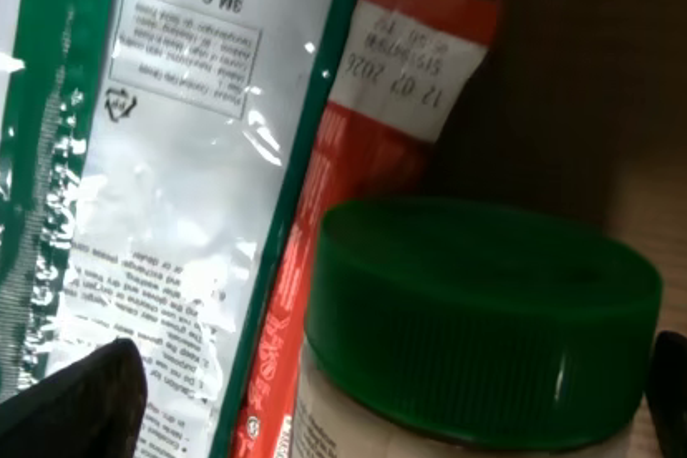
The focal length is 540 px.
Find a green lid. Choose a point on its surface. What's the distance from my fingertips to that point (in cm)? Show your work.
Where the fingertips would meet: at (383, 386), depth: about 9.5 cm
Green lid: at (483, 307), depth: about 8.0 cm
Forward = object depth - fingertip depth = 8.0 - 9.5 = -1.5 cm
Right of the fingertips: about 1.5 cm
Down from the fingertips: about -1.7 cm
Straight-line distance = sqrt(forward^2 + right^2 + down^2) = sqrt((-1.5)^2 + 1.5^2 + (-1.7)^2) = 2.7 cm
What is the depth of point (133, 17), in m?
0.126
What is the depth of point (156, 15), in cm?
12.6
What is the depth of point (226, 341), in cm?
14.4
